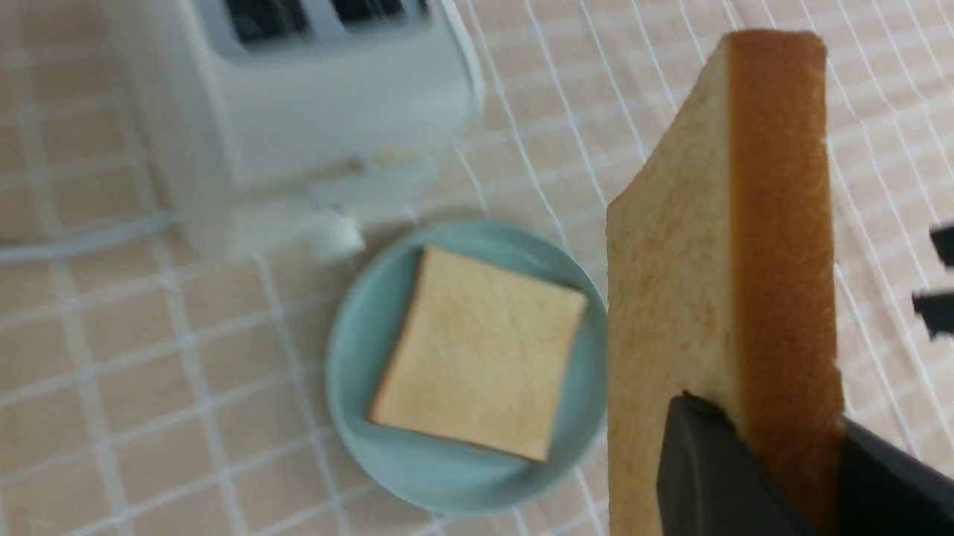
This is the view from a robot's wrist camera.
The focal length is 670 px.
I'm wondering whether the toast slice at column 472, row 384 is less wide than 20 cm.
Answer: Yes.
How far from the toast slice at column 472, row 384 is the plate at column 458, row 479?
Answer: Roughly 5.6 cm.
